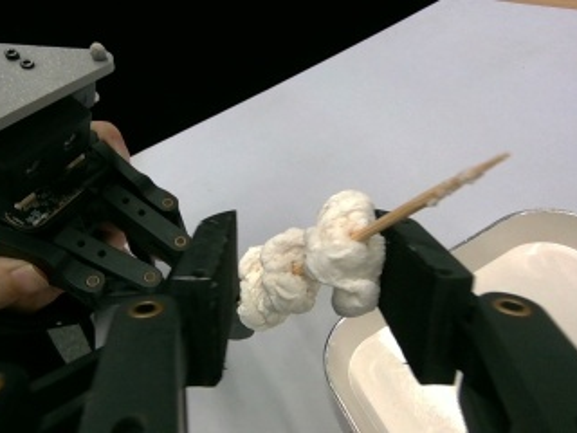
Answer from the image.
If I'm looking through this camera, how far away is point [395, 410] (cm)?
Point [395, 410] sits about 17.3 centimetres away.
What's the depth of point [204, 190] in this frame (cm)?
Roughly 35.2 centimetres.
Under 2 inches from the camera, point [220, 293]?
No
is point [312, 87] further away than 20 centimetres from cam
Yes
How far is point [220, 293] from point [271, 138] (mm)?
They're about 319 millimetres apart.
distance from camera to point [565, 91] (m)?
I'd estimate 0.299 metres.
